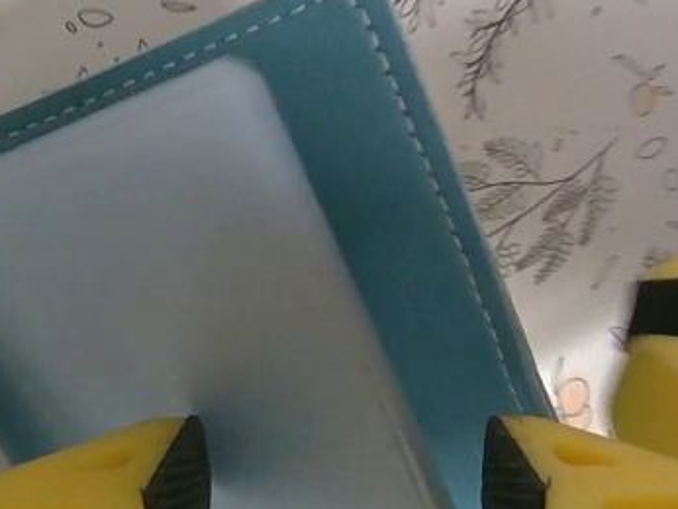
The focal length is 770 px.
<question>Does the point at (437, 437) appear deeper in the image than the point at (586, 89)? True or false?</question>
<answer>False.</answer>
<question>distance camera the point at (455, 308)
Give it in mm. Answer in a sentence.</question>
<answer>Relative to the camera, the point at (455, 308) sits at a depth of 105 mm.</answer>
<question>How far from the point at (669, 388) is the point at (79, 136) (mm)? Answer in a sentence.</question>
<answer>Measured point to point, the point at (79, 136) and the point at (669, 388) are 78 mm apart.</answer>
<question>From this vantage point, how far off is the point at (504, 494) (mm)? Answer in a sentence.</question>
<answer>In this image, the depth of the point at (504, 494) is roughly 86 mm.</answer>
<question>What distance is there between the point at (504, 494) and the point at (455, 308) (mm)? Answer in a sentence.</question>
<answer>In the real scene, the point at (504, 494) and the point at (455, 308) are separated by 27 mm, point to point.</answer>
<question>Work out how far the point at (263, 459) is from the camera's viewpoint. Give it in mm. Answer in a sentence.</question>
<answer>The distance between the lens and the point at (263, 459) is 100 mm.</answer>
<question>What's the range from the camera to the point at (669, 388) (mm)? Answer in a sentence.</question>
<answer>The range from the camera to the point at (669, 388) is 97 mm.</answer>
